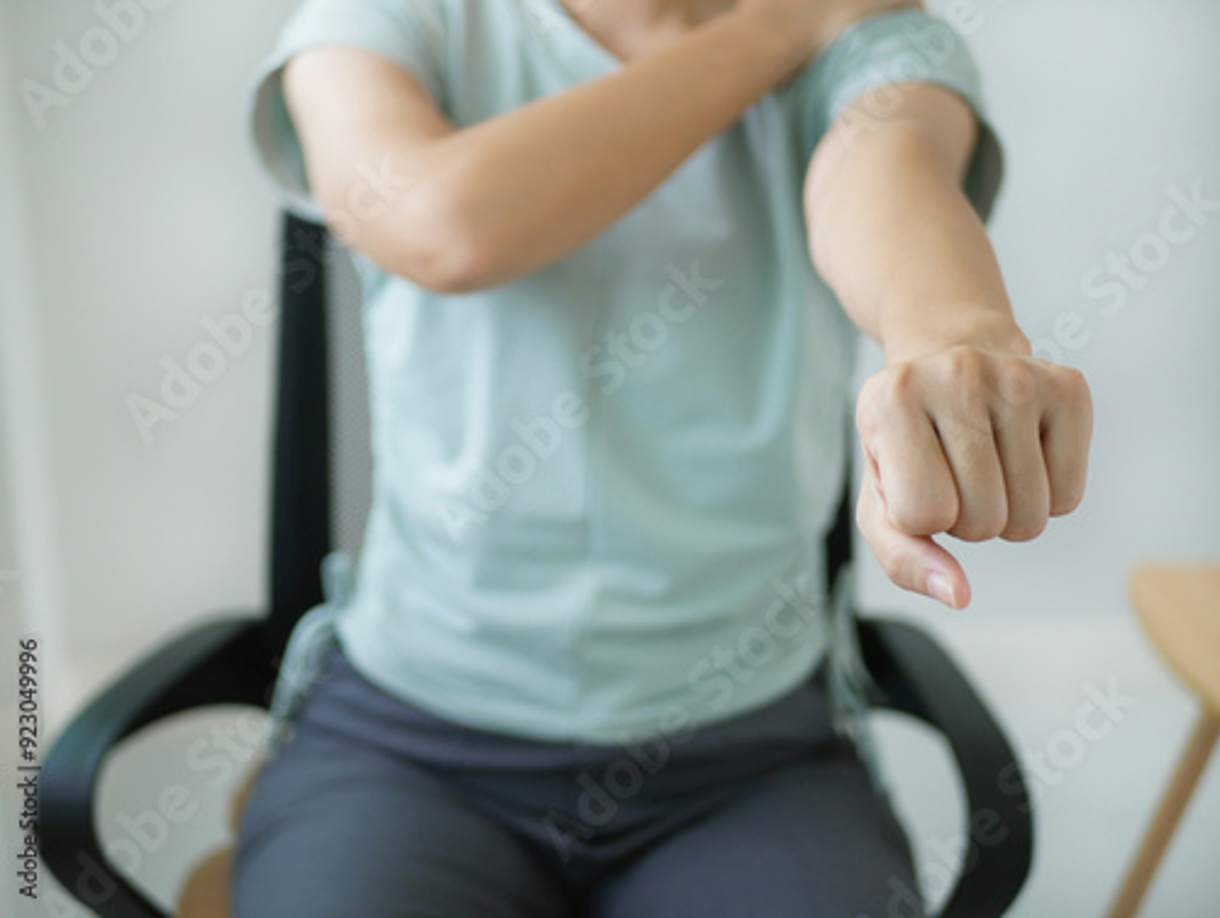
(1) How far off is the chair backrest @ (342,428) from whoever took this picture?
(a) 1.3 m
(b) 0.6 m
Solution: a
